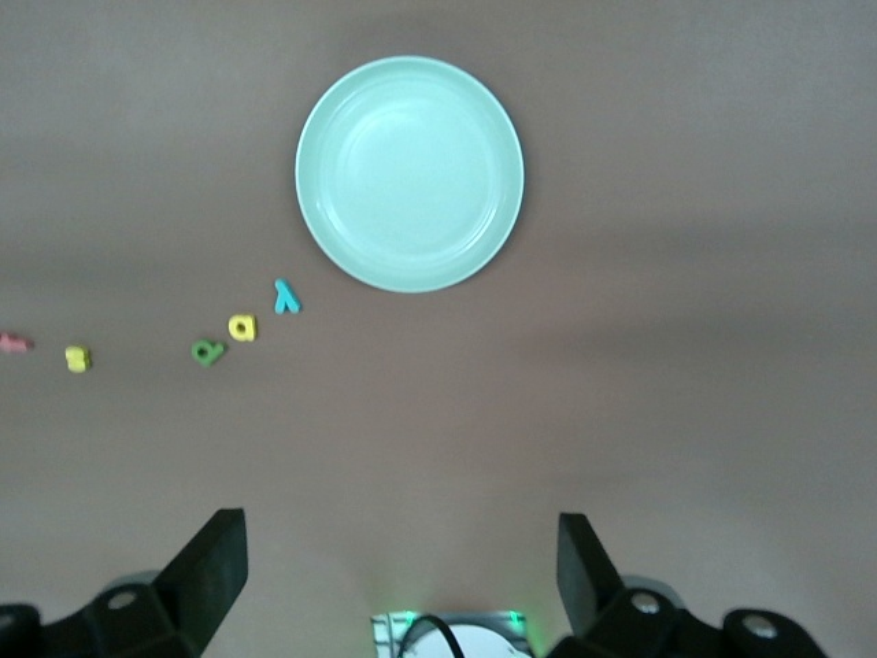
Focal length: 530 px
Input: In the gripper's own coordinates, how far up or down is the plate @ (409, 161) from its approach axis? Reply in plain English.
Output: The gripper's vertical error to the plate @ (409, 161), expressed in its own frame, is 6.9 inches up.
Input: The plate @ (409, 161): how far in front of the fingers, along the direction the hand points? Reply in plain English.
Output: Counting only the direction the gripper points, the plate @ (409, 161) is ahead of the jaw tips by 13.0 inches.
